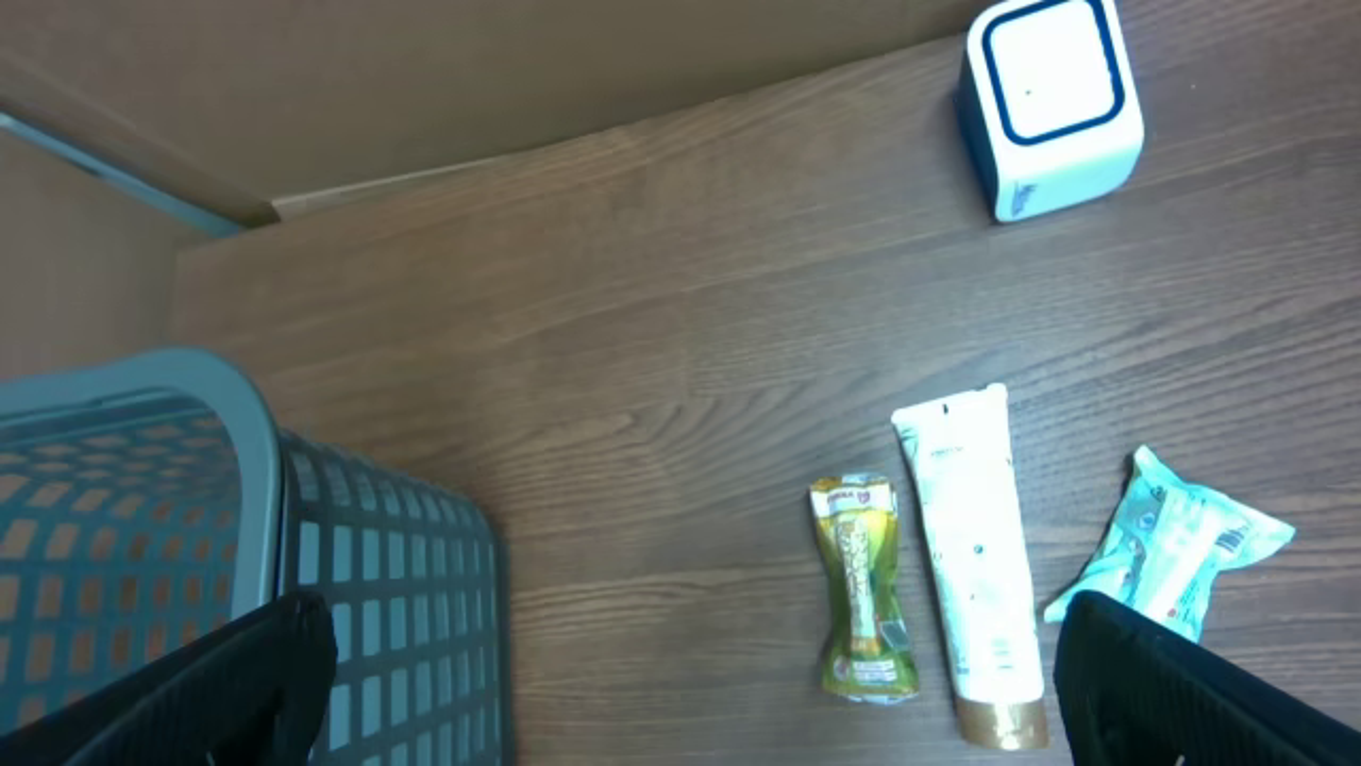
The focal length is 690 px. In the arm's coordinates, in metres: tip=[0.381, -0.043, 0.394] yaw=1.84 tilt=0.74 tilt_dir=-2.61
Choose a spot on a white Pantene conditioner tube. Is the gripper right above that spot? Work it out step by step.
White Pantene conditioner tube: at (951, 428)
Going straight down, the gripper lands at: (816, 579)
Offset right in the image: about 0.091 m
Offset up in the image: about 0.095 m
Image right, in the arm's axes = (cos(yaw), sin(yaw)) = (cos(1.84), sin(1.84)) = (-0.266, 0.964)
Image up, in the arm's axes = (-sin(yaw), cos(yaw)) = (-0.964, -0.266)
Move = offset right * image right + offset up * image up = 0.091 * (-0.266, 0.964) + 0.095 * (-0.964, -0.266) = (-0.116, 0.062) m
New position = tip + move = (0.381, -0.043) + (-0.116, 0.062) = (0.265, 0.019) m
Length of the move = sqrt((-0.116)^2 + 0.062^2) = 0.132 m
Lined up (within 0.02 m)? 0.132 >= 0.02, so no
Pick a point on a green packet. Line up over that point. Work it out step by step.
Green packet: at (866, 662)
Going straight down, the gripper lands at: (816, 579)
Offset right in the image: about 0.029 m
Offset up in the image: about -0.044 m
Image right, in the arm's axes = (cos(yaw), sin(yaw)) = (cos(1.84), sin(1.84)) = (-0.266, 0.964)
Image up, in the arm's axes = (-sin(yaw), cos(yaw)) = (-0.964, -0.266)
Move = offset right * image right + offset up * image up = 0.029 * (-0.266, 0.964) + (-0.044) * (-0.964, -0.266) = (0.035, 0.040) m
New position = tip + move = (0.381, -0.043) + (0.035, 0.040) = (0.416, -0.003) m
Length of the move = sqrt(0.035^2 + 0.040^2) = 0.053 m
Lined up before moving (within 0.02 m)? 0.053 >= 0.02, so no
